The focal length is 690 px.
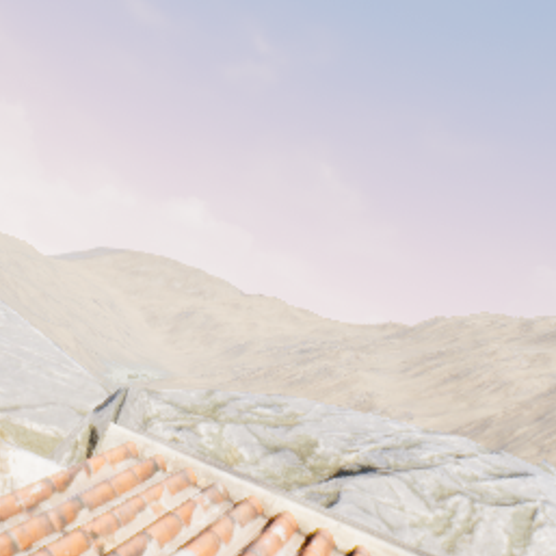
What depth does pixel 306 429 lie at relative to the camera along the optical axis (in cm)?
1536

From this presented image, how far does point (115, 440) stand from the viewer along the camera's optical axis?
389 centimetres

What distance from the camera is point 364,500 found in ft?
39.9

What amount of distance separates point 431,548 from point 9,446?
715 centimetres

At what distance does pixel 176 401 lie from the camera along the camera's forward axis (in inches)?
576

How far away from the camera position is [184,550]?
9.68ft

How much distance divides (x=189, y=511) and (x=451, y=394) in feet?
265

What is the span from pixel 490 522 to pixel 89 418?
784 centimetres

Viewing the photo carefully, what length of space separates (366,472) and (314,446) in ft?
4.40

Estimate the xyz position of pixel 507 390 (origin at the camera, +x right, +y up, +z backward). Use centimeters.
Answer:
(2395, -1146, -7880)

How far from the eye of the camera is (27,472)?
1158 centimetres

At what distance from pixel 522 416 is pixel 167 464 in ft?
209

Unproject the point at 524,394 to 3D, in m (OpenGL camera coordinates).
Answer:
(25.51, -11.78, -78.18)

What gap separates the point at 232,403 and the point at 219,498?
39.8ft

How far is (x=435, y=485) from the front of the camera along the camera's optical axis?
1360 centimetres

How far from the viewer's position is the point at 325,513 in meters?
3.59

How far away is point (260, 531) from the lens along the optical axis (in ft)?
10.9

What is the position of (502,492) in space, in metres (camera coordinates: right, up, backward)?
(4.38, -4.17, -14.98)
